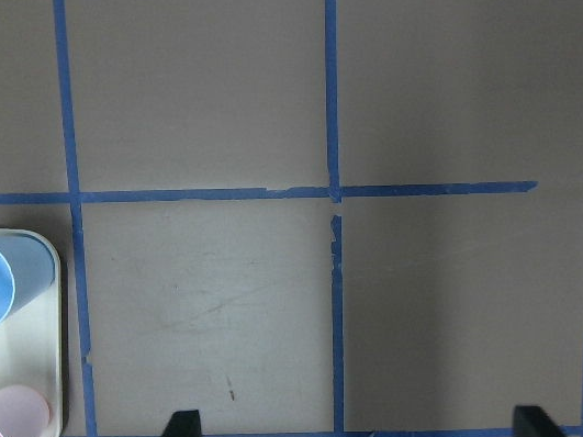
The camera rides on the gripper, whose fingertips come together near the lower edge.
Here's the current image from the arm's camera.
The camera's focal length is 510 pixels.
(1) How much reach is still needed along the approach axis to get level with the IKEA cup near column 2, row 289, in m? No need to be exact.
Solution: 0.30 m forward.
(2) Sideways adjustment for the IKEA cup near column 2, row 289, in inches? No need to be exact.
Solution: About 12 in left.
